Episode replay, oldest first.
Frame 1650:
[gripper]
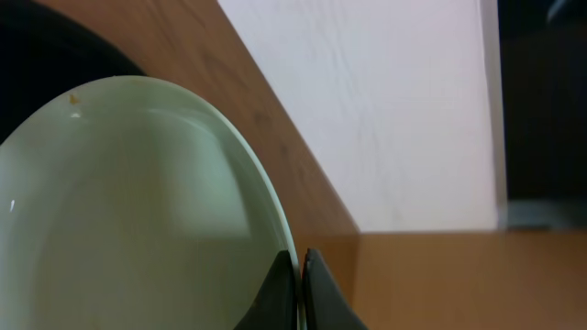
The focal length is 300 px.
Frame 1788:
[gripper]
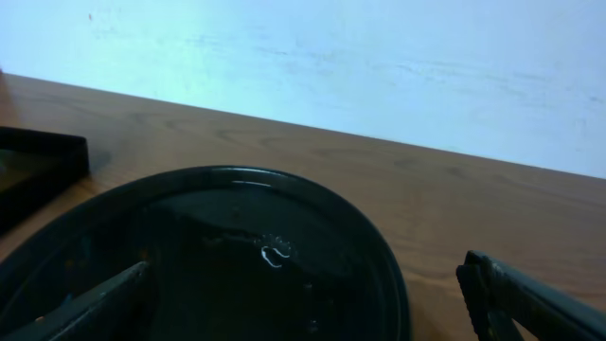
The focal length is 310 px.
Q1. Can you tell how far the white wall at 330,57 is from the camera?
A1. ~21.5 inches

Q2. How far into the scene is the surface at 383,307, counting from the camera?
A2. ~10.5 inches

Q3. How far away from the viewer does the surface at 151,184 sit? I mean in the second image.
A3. ~15.0 inches

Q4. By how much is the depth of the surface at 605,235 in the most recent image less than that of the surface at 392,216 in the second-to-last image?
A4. 16.5 inches

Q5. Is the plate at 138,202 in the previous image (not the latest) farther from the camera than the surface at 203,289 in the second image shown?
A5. no

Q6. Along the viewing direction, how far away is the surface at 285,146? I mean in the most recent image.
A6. ~21.5 inches

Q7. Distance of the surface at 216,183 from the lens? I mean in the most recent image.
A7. ~16.2 inches

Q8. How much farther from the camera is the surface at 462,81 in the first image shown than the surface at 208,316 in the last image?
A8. 9.2 inches

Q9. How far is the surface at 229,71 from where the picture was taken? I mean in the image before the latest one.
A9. ~19.0 inches

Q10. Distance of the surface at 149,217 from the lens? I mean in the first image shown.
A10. ~5.5 inches

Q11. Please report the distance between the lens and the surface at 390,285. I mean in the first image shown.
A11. ~30.3 inches

